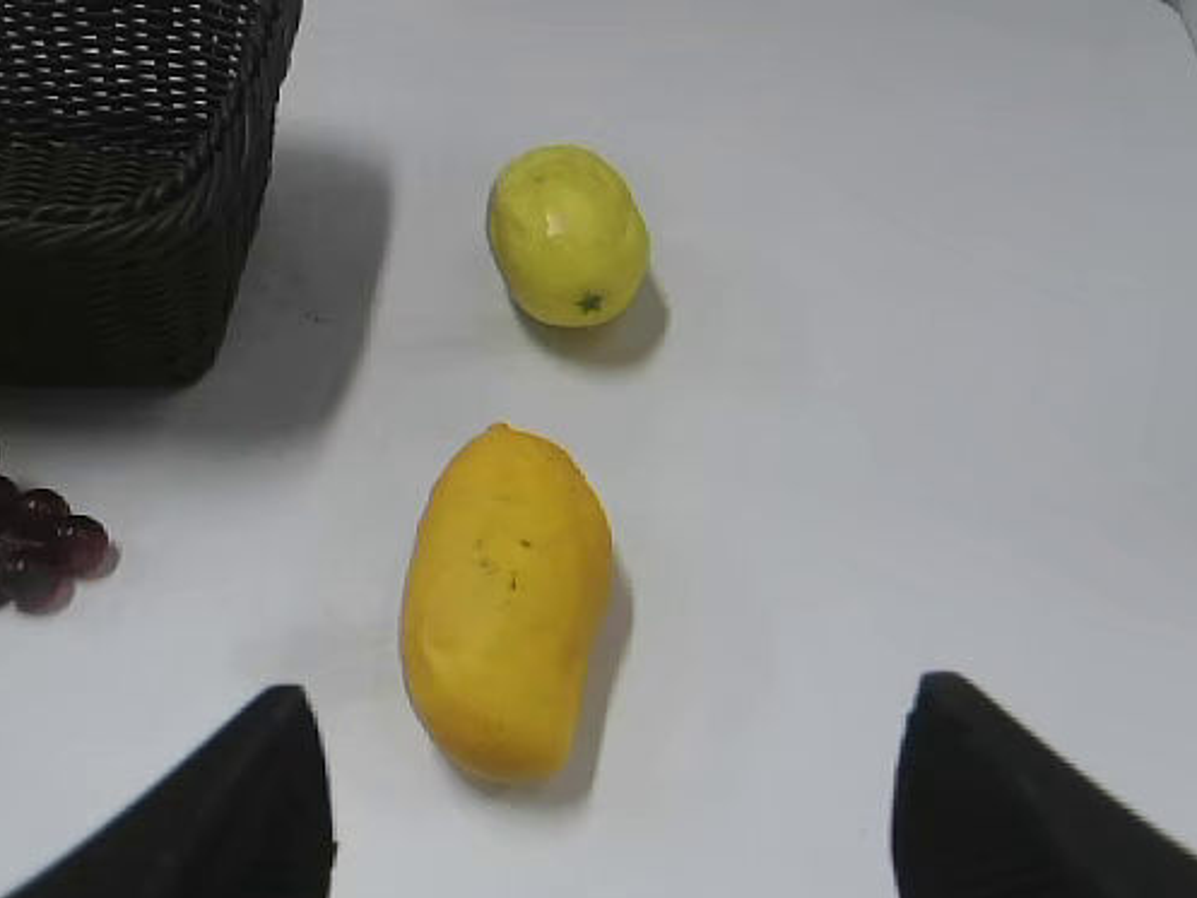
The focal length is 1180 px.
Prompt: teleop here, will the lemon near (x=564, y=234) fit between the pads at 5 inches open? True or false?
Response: True

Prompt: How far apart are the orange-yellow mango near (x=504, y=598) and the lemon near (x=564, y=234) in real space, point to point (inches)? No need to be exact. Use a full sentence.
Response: The orange-yellow mango near (x=504, y=598) and the lemon near (x=564, y=234) are 6 inches apart.

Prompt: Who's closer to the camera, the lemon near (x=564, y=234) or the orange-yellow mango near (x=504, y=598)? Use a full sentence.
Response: Depth-wise, of the lemon near (x=564, y=234) and the orange-yellow mango near (x=504, y=598), the nearer is the orange-yellow mango.

